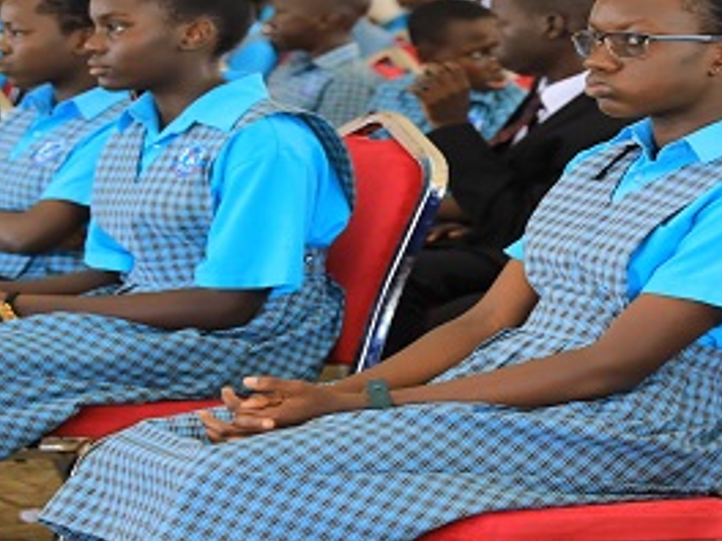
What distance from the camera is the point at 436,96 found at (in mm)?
4885

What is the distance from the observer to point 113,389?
12.1 feet

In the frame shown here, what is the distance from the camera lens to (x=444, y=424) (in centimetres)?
290

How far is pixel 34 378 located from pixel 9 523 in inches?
51.3

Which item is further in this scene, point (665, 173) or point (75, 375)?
point (75, 375)

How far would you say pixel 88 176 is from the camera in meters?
4.19

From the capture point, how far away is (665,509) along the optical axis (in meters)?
2.91

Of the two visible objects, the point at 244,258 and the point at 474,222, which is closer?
the point at 244,258

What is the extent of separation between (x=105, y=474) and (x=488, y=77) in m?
2.76

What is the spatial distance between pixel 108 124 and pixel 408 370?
3.91 feet

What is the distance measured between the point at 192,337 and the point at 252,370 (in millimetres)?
118

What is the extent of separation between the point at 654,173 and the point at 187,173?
92 cm

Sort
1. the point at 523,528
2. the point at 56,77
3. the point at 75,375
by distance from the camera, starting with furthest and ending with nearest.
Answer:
the point at 56,77, the point at 75,375, the point at 523,528

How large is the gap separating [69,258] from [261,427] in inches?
54.2

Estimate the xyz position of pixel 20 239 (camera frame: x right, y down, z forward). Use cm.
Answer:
(-56, -5, 421)

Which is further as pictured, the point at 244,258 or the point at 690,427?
the point at 244,258

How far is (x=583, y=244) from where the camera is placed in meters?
3.08

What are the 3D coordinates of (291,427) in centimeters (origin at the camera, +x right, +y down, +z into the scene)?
(-8, 18, 294)

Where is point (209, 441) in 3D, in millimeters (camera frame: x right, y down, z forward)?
(-179, 202, 3014)

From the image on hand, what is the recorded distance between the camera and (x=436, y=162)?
369 centimetres

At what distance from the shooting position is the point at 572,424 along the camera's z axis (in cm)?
291

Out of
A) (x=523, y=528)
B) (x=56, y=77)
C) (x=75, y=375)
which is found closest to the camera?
(x=523, y=528)

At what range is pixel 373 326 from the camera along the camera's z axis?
3767 mm
